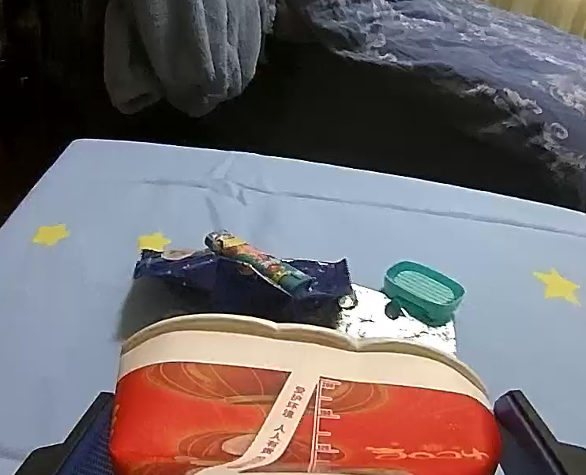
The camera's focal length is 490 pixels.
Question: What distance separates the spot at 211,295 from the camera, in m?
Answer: approx. 0.282 m

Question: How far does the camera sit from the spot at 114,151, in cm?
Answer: approx. 43.3 cm

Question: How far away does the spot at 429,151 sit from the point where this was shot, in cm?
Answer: approx. 77.6 cm

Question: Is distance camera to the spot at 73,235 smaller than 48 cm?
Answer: yes

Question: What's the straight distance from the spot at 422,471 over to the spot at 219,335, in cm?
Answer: approx. 5.9 cm

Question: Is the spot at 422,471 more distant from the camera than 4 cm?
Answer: yes

